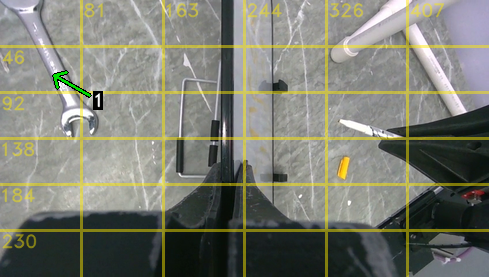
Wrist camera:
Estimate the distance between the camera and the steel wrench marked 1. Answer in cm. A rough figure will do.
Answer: 33
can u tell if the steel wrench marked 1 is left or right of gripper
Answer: left
